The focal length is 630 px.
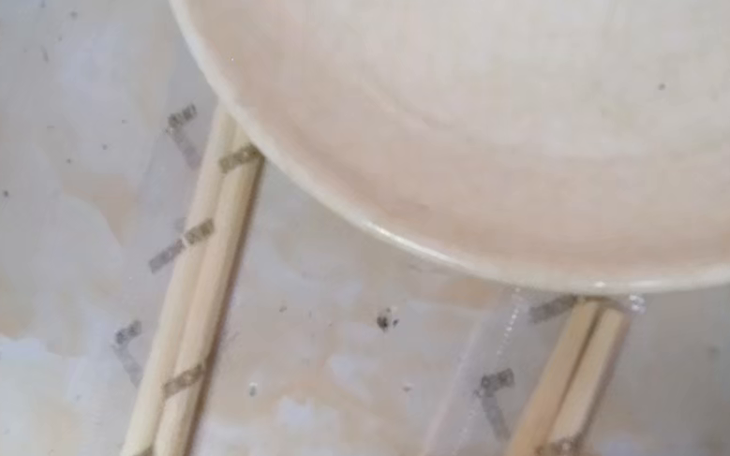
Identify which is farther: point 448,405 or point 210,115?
point 210,115

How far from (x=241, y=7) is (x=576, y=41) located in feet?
0.195

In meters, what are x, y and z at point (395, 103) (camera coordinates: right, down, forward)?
(0.006, -0.020, 0.118)

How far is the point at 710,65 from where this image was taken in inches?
4.20

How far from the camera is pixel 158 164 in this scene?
0.417 feet

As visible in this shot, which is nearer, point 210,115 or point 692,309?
point 692,309

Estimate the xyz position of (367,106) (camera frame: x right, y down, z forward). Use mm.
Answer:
(1, -19, 117)

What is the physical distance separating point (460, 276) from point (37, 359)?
0.081 metres

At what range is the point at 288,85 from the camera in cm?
11.5

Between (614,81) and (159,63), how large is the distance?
0.086 meters

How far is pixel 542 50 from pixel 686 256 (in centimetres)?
4.5

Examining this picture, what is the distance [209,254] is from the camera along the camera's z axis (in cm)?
12.1

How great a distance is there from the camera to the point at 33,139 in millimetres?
132

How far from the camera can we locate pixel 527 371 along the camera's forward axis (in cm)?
10.6

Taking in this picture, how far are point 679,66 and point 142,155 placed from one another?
9.8 centimetres

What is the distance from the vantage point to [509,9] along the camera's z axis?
0.391 feet

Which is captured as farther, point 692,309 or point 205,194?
point 205,194

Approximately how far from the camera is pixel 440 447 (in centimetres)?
10.6

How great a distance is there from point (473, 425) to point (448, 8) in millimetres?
70

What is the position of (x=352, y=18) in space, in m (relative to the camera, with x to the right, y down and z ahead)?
(-0.002, -0.035, 0.123)

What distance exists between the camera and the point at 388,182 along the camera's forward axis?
4.12 inches
